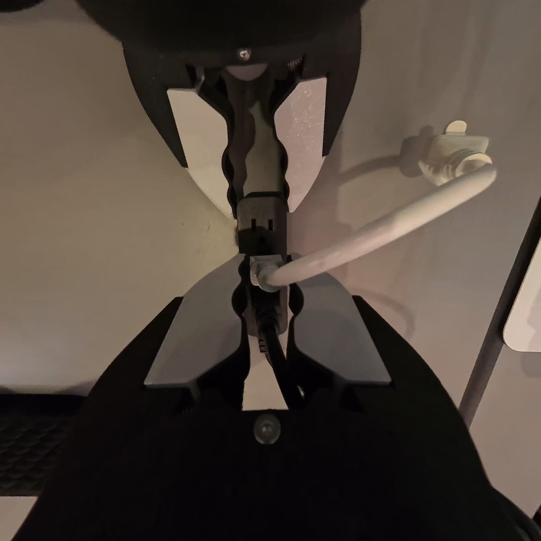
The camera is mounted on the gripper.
### Give me the range from the camera to the point at (102,381). Use a full sentence.
The distance between the lens and the point at (102,381) is 6.4 centimetres.

### how far between the point at (272,252) and the point at (454,293)
Use a full sentence.
The vector from the point at (272,252) to the point at (454,293) has a length of 18.9 centimetres.

### Between the point at (533,181) and the point at (353,306), what's the distance? Use a full sentence.
As the crow flies, the point at (533,181) to the point at (353,306) is 23.9 centimetres.

### Check the photo: how much farther is the point at (272,252) than the point at (353,306)? Use a full sentence.
Compared with the point at (353,306), the point at (272,252) is farther from the lens by 8.9 centimetres.

### Judging from the image, how far is the point at (361,108) from the point at (102,381)? Use a full sentence.
A string stretched from the point at (361,108) to the point at (102,381) would measure 22.4 centimetres.

### Next: the point at (361,108) or the point at (454,293), which is closer to the camera? Use a full sentence.
Of the point at (361,108) and the point at (454,293), nearest the camera position is the point at (361,108).

### Who's farther from the camera here, the point at (449,481) or the point at (533,181)? Use a full sentence.
Of the pair the point at (449,481) and the point at (533,181), the one farther out is the point at (533,181).

